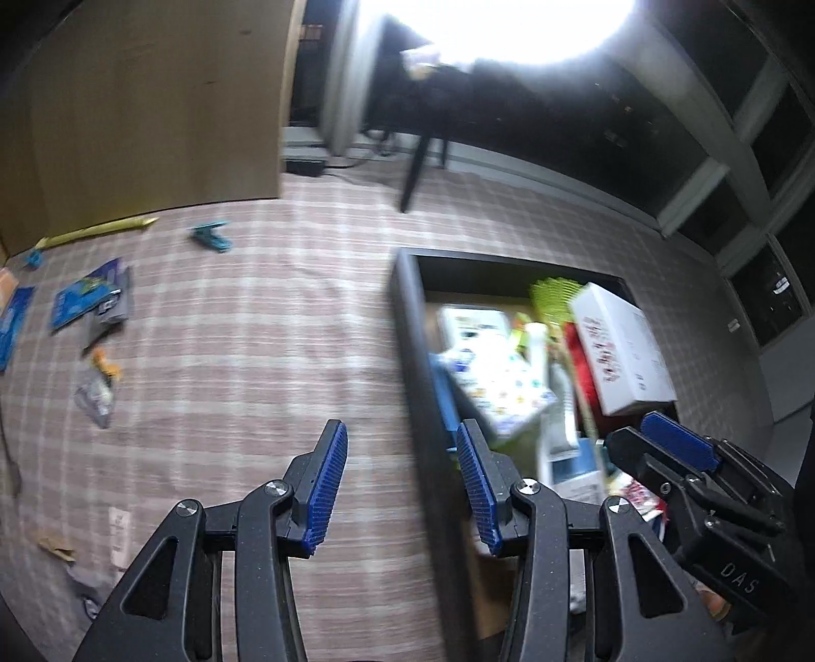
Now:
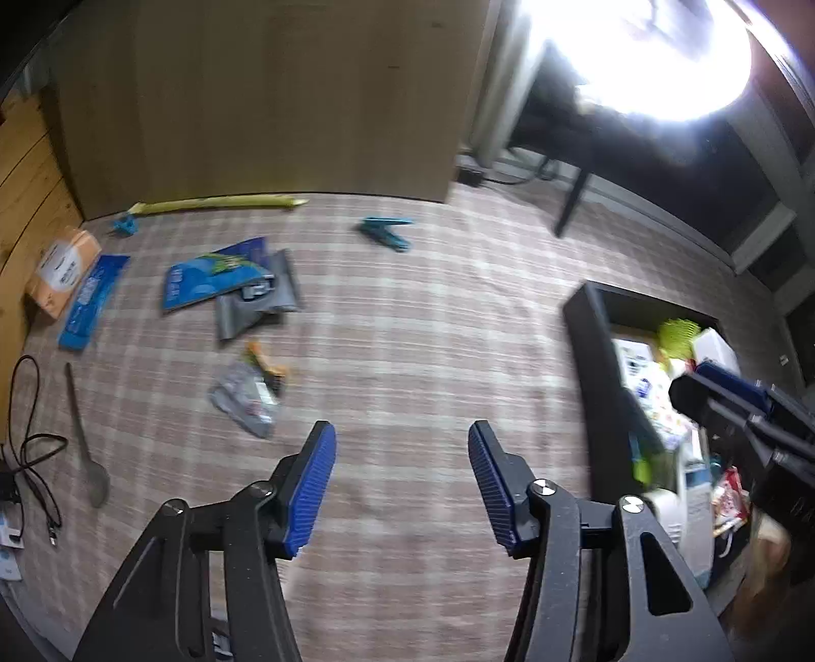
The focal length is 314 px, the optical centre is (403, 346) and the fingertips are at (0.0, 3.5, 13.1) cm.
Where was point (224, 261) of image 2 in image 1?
[90, 283]
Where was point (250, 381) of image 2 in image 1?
[96, 381]
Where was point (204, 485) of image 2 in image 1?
[73, 471]
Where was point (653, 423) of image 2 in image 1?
[476, 402]
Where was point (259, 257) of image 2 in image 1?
[113, 276]
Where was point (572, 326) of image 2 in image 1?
[394, 300]
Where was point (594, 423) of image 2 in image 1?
[413, 405]
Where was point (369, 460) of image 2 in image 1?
[173, 445]
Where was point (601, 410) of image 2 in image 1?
[415, 389]
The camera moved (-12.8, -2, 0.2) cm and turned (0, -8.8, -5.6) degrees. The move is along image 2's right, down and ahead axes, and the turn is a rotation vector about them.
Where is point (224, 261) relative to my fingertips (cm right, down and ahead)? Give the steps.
Match in image 1: (90, 283)
Lens distortion: too large to triangulate
Depth ~ 24.6 cm
Right of the camera ~ -16.4 cm
Down from the camera ~ -7.7 cm
Offset = (right, down, depth) - fingertips = (-16.4, -7.7, 24.6) - (0.0, 3.5, 13.1) = (-16.4, -11.2, 11.5) cm
Would the fingertips close on that exact spot? no
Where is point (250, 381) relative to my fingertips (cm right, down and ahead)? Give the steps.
Match in image 1: (96, 381)
Lens distortion: too large to triangulate
Depth ~ 20.7 cm
Right of the camera ~ -11.1 cm
Down from the camera ~ 2.6 cm
Offset = (right, down, depth) - fingertips = (-11.1, 2.6, 20.7) - (0.0, 3.5, 13.1) = (-11.1, -0.9, 7.6) cm
Would the fingertips close on that exact spot? no
